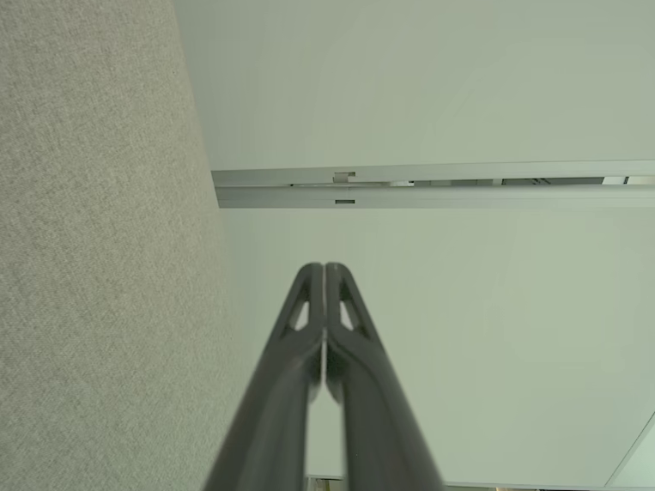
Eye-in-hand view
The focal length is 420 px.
[INFO] point (x=148, y=217) depth: 27.2 centimeters
[INFO] camera depth of point (x=354, y=46): 60.7 centimeters
[INFO] point (x=602, y=214) or point (x=145, y=209) farther away: point (x=602, y=214)
[INFO] shallower of point (x=205, y=82) and point (x=113, y=293): point (x=113, y=293)
[INFO] point-to-point distance point (x=148, y=217)–point (x=150, y=348): 8.6 centimeters
[INFO] depth reading for point (x=150, y=348): 26.6 centimeters
